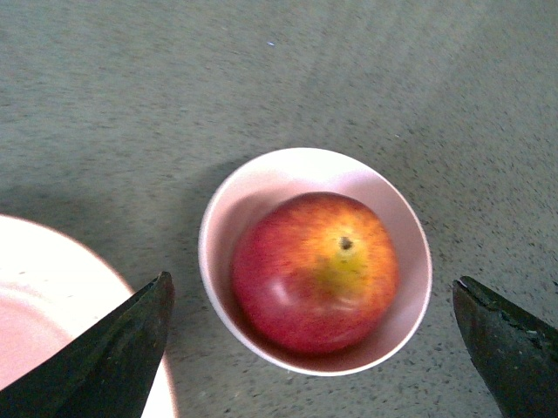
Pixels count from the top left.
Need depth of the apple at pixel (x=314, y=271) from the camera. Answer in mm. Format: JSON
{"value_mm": 139}
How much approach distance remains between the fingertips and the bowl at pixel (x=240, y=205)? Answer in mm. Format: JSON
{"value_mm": 87}
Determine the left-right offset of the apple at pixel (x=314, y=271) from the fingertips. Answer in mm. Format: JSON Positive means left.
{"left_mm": -5}
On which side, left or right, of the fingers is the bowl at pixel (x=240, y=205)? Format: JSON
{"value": "left"}
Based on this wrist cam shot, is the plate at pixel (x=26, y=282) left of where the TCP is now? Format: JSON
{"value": true}
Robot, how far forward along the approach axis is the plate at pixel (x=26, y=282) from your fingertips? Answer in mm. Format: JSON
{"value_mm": 55}
